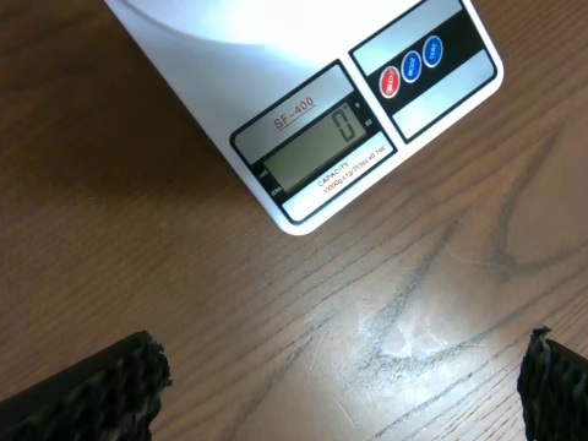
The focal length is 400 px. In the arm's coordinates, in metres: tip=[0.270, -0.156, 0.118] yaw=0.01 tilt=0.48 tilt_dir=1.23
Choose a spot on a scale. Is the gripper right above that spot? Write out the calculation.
Scale: pixel (322, 85)
Where the gripper would land: (304, 280)
Error right in the image ~ 0.007 m
Error up in the image ~ 0.099 m
Image right, in the arm's axes = (cos(yaw), sin(yaw)) = (cos(0.01), sin(0.01)) = (1.000, 0.010)
Image up, in the arm's axes = (-sin(yaw), cos(yaw)) = (-0.010, 1.000)
Move = error right * image right + error up * image up = 0.007 * (1.000, 0.010) + 0.099 * (-0.010, 1.000) = (0.006, 0.099) m
Goal = tip + move = (0.270, -0.156) + (0.006, 0.099) = (0.276, -0.057) m
Distance to move = sqrt(0.006**2 + 0.099**2) = 0.099 m
Lined up (within 0.02 m)? 0.099 >= 0.02, so no
